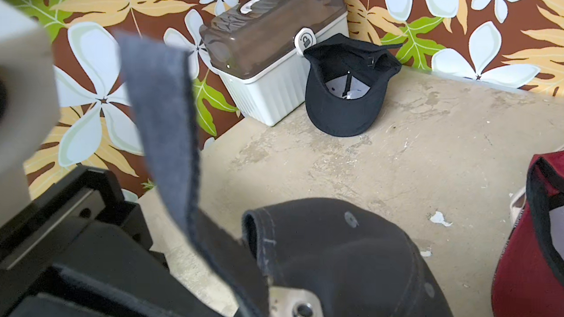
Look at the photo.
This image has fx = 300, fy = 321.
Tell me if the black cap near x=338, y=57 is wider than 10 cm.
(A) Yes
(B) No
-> A
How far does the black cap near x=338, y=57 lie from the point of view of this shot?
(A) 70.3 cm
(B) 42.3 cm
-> A
